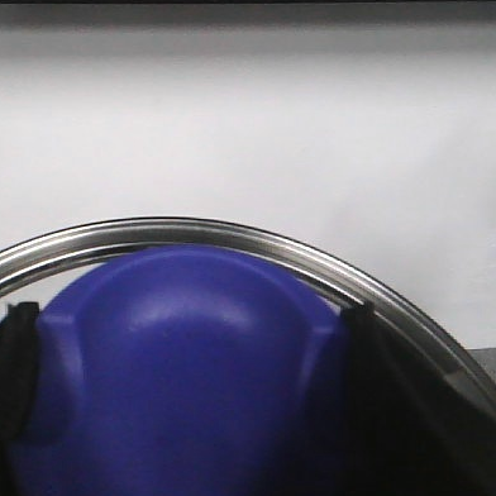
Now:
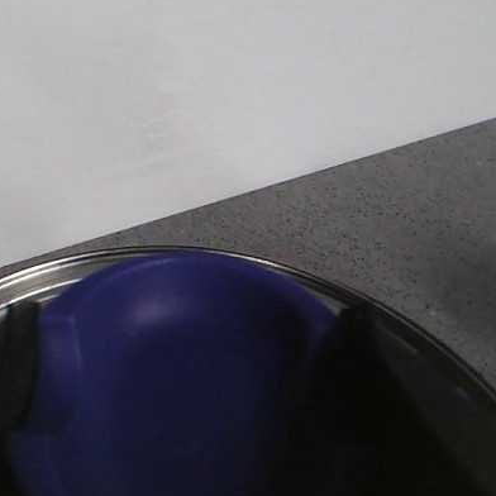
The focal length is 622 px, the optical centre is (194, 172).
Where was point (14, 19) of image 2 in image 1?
[404, 186]
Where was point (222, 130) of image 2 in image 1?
out of view
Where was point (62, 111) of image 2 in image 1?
[417, 256]
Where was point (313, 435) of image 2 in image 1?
on the gripper
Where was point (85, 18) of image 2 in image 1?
[455, 191]
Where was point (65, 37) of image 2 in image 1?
[436, 202]
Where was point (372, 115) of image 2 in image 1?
out of view
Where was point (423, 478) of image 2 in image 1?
on the gripper
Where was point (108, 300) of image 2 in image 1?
moved
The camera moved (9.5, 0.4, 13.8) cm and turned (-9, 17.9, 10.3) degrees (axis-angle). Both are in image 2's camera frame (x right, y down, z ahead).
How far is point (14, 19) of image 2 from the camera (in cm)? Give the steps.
In image 1: (404, 186)
Lens distortion: small
Corrected for the turn = (404, 186) rotated by (9, -17.9, -10.3) degrees = (195, 70)
Parallax in x = 195 - 14 = 181 px
Pixels from centre = 195 - 194 = 1 px
Depth = (focal length · move right - pixels from centre · move ahead) / parallax = (622 · 9.5 - 1 · 13.8) / 181 = (5909 - 13.8) / 181 = 5895.2 / 181 = 32.6 cm
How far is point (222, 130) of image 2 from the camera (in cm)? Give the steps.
In image 1: out of view, so can't triangulate
Depth by eye ≈ 43.4 cm
